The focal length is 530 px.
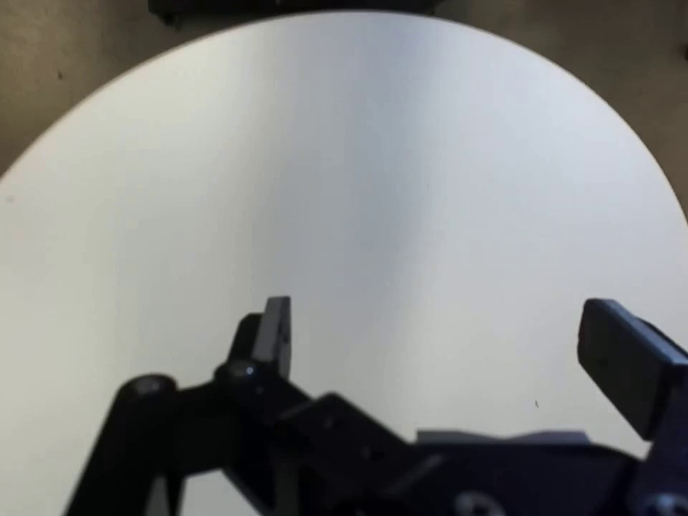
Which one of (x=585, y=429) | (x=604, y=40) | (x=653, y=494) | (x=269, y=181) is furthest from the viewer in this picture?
(x=604, y=40)

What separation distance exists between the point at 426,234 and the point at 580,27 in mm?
1190

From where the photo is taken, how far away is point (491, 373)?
2.072 ft

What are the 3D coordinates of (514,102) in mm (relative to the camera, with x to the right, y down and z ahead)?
(183, -167, 569)

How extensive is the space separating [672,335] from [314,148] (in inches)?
19.97

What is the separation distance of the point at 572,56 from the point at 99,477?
162.4 cm

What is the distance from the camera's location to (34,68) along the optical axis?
1198mm

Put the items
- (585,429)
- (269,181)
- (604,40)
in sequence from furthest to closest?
(604,40) → (585,429) → (269,181)

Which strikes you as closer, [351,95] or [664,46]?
[351,95]

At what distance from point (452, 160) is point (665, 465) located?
1.665 ft

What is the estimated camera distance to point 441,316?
60.1 cm

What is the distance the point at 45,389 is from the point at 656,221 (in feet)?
2.306

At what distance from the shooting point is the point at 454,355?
0.616m

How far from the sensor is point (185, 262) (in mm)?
534

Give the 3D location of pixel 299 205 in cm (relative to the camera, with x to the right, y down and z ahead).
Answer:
(-4.6, -5.5, 54.5)

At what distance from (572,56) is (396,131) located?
44.90 inches

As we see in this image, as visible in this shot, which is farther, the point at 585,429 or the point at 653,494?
the point at 585,429

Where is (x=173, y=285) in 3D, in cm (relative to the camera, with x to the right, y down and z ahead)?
(-17.5, 2.8, 53.6)

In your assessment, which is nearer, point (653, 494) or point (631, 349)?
point (653, 494)

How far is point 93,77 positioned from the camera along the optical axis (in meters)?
1.227

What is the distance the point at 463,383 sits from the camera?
0.628m

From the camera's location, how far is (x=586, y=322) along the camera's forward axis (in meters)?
0.158

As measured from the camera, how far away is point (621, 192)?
2.000ft
